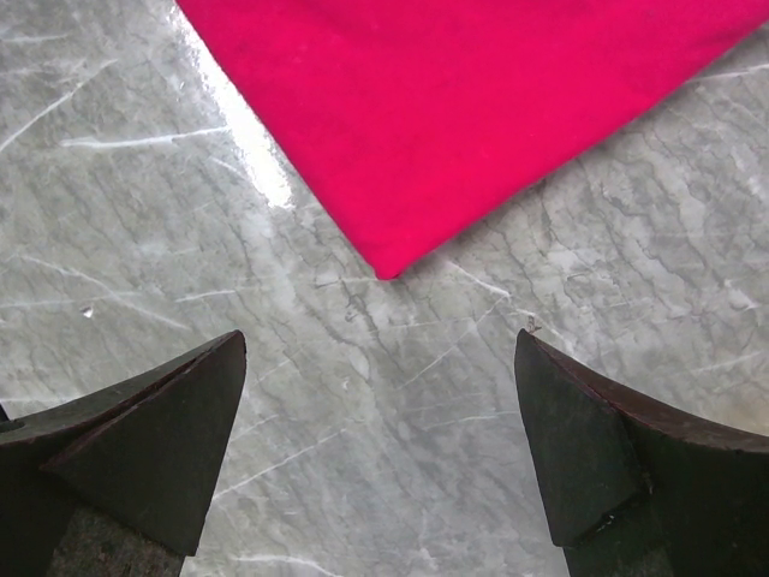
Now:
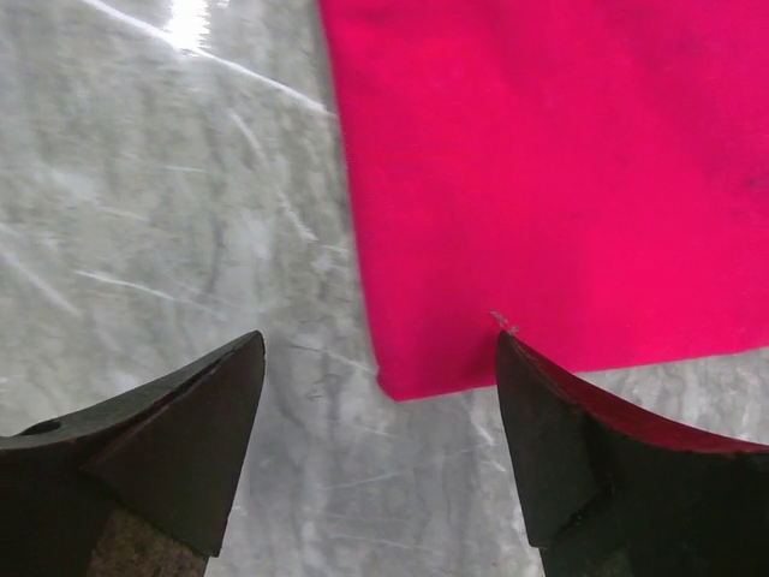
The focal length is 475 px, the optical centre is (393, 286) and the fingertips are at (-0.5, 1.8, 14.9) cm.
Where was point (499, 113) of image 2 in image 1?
[348, 55]
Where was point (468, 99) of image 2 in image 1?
[324, 60]
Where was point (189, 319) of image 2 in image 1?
[248, 299]
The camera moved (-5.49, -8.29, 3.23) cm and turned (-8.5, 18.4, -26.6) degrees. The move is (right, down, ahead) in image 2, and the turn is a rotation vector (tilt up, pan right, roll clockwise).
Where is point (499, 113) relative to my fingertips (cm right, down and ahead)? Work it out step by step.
In image 1: (348, 55)
Lens distortion: small
Corrected for the turn = (348, 55) rotated by (8.5, -18.4, 26.6) degrees = (325, -84)
Disparity in y = -84 - 113 = -197 px
Pixels from centre = -84 - 286 = -370 px
Depth = (focal length * move down - pixels from centre * move ahead) / disparity = (475 * (-8.29) - (-370) * 3.23) / (-197) = (-3937.75 - (-1195.1)) / (-197) = -2742.65 / (-197) = 13.9 cm
Right of the camera = (x - centre x) * depth / focal length = (499 - 393) * 13.9 / 475 = 3.1 cm
Down from the camera = (y - centre y) * depth / focal length = (113 - 286) * 13.9 / 475 = -5.1 cm
From the fingertips = (right, down, depth) - fingertips = (3.1, -5.1, 13.9) - (-0.5, 1.8, 14.9) = (3.6, -6.9, -1.0) cm
Would closing now pinch that exact spot? no
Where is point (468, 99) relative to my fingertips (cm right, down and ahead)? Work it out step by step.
In image 1: (324, 60)
Lens distortion: small
Corrected for the turn = (324, 60) rotated by (8.5, -18.4, 26.6) degrees = (297, -98)
Disparity in y = -98 - 99 = -197 px
Pixels from centre = -98 - 286 = -384 px
Depth = (focal length * move down - pixels from centre * move ahead) / disparity = (475 * (-8.29) - (-384) * 3.23) / (-197) = (-3937.75 - (-1240.32)) / (-197) = -2697.43 / (-197) = 13.7 cm
Right of the camera = (x - centre x) * depth / focal length = (468 - 393) * 13.7 / 475 = 2.2 cm
Down from the camera = (y - centre y) * depth / focal length = (99 - 286) * 13.7 / 475 = -5.4 cm
From the fingertips = (right, down, depth) - fingertips = (2.2, -5.4, 13.7) - (-0.5, 1.8, 14.9) = (2.7, -7.2, -1.2) cm
Would closing now pinch that exact spot? no
